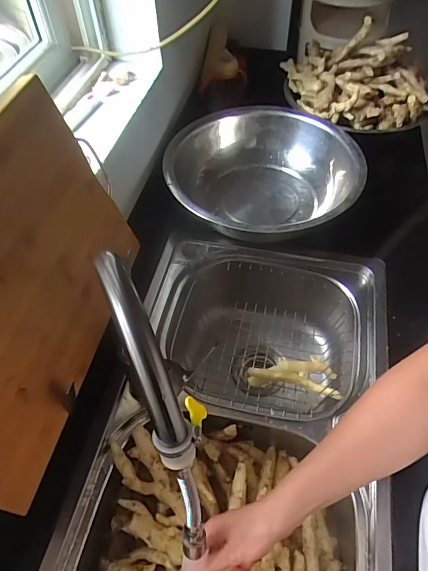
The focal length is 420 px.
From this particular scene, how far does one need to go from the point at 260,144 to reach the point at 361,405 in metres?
0.685

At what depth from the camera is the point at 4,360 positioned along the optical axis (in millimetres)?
434

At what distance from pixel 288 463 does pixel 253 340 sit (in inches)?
11.74

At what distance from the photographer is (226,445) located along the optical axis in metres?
0.661

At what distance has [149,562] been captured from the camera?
0.564 meters

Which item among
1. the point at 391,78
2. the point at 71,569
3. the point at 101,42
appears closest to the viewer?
the point at 71,569

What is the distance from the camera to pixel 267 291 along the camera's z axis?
2.759ft

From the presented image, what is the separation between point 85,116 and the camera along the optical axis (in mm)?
731

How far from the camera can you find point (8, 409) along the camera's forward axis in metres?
0.436

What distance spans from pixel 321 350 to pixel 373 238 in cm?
52.9

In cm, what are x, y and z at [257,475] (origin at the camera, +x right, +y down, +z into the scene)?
(6.8, 29.3, 64.9)

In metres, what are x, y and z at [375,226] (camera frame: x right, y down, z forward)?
(0.445, -0.162, 1.156)

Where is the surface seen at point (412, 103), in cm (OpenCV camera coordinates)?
(43.0, -39.5, 91.1)

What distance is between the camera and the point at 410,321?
692 millimetres

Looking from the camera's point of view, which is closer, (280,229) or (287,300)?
(280,229)

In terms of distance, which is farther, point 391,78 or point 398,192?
point 398,192

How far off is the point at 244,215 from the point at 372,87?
416 mm

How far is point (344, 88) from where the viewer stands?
3.076 feet

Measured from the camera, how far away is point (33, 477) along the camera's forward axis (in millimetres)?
457

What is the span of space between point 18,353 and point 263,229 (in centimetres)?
42.5

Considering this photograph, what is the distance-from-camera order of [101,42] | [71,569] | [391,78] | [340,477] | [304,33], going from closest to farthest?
1. [340,477]
2. [71,569]
3. [101,42]
4. [391,78]
5. [304,33]

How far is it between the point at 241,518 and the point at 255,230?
438mm
